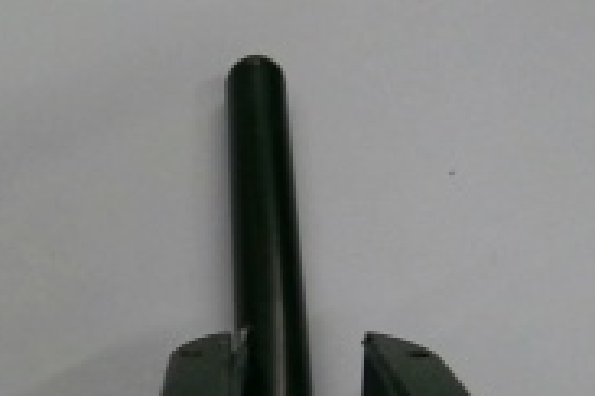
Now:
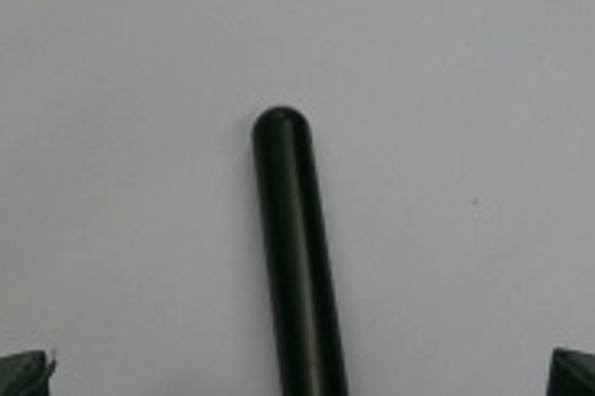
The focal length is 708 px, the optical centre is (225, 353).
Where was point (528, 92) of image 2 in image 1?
[507, 80]
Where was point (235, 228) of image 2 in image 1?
[203, 174]
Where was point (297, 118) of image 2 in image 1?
[272, 67]
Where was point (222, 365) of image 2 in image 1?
[177, 304]
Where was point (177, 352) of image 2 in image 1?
[129, 286]
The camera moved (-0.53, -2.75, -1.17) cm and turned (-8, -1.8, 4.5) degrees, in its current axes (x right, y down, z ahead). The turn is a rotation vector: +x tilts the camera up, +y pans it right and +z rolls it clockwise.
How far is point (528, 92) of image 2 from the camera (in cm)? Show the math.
In image 1: (507, 80)
Lens distortion: small
With the camera's turn undone = (507, 80) rotated by (8, 1.8, -4.5) degrees = (526, -70)
Parallax in y = -70 - 92 = -162 px
Pixels from centre = -70 - 353 = -423 px
Depth = (focal length * move down - pixels from centre * move ahead) / parallax = (708 * (-2.75) - (-423) * (-1.17)) / (-162) = (-1947 - 494.91) / (-162) = -2441.91 / (-162) = 15.1 cm
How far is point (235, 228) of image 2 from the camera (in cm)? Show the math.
In image 1: (203, 174)
Lens distortion: small
With the camera's turn undone = (203, 174) rotated by (8, 1.8, -4.5) degrees = (206, 66)
Parallax in y = 66 - 228 = -162 px
Pixels from centre = 66 - 353 = -287 px
Depth = (focal length * move down - pixels from centre * move ahead) / parallax = (708 * (-2.75) - (-287) * (-1.17)) / (-162) = (-1947 - 335.79) / (-162) = -2282.79 / (-162) = 14.1 cm
